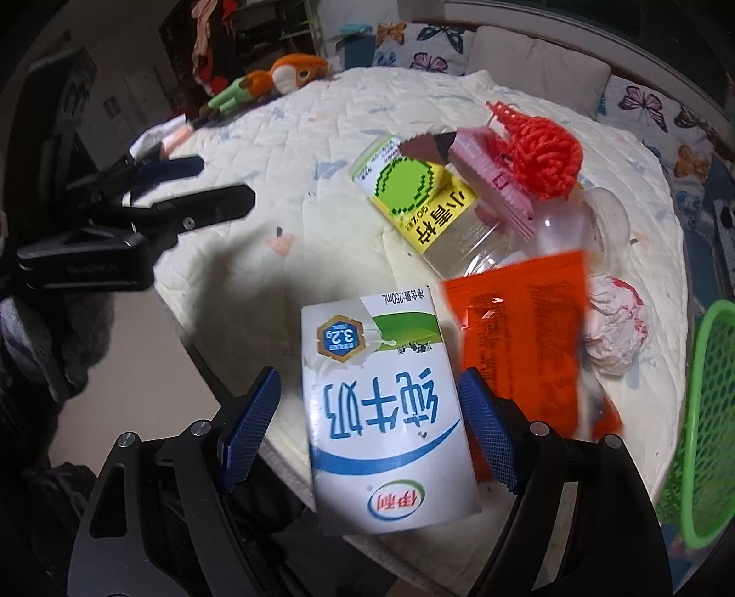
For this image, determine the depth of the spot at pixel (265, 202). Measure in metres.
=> 0.265
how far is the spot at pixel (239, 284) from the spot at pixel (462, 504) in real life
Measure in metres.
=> 0.208
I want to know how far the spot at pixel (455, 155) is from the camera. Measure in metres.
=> 0.125
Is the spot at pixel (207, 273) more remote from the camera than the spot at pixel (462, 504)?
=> yes
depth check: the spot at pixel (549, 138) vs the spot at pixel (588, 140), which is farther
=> spot at pixel (588, 140)
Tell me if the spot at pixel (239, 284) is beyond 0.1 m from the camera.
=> yes
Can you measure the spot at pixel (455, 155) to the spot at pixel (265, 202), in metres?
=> 0.206
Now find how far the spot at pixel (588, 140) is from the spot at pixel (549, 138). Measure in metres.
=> 0.323
